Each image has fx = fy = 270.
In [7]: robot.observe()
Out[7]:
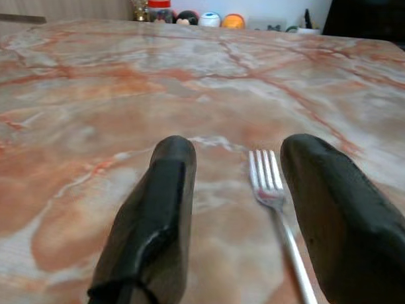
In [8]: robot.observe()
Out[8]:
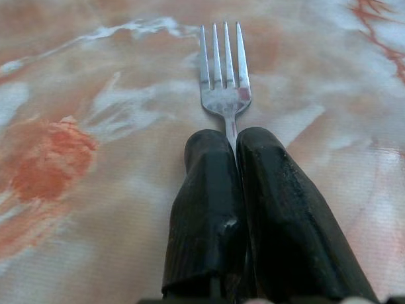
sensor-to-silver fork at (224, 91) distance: 14 centimetres.
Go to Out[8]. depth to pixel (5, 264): 9 centimetres.
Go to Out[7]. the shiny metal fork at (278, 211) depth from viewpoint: 20 centimetres.
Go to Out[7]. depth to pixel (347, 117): 33 centimetres.
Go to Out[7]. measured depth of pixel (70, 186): 22 centimetres.
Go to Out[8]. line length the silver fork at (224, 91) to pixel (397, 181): 8 centimetres.
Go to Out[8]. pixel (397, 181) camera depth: 10 centimetres.
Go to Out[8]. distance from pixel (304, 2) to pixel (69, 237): 20 centimetres.
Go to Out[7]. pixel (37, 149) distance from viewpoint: 26 centimetres.
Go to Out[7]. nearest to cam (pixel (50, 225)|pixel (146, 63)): Pixel (50, 225).
